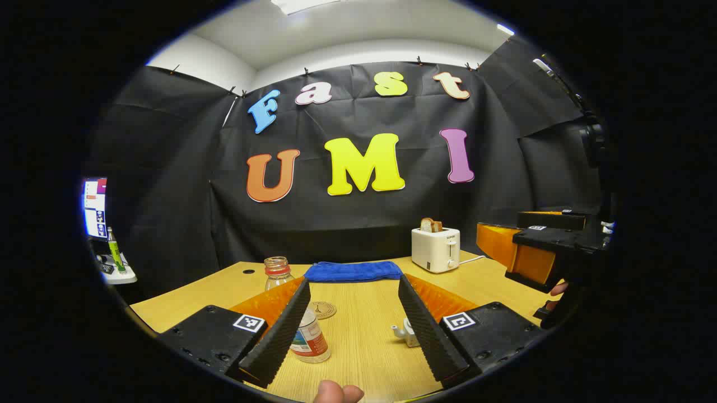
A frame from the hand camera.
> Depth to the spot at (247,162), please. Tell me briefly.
Looks like 786 mm.
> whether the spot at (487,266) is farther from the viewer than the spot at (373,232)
no
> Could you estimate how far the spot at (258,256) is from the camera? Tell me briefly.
I'd estimate 745 mm.
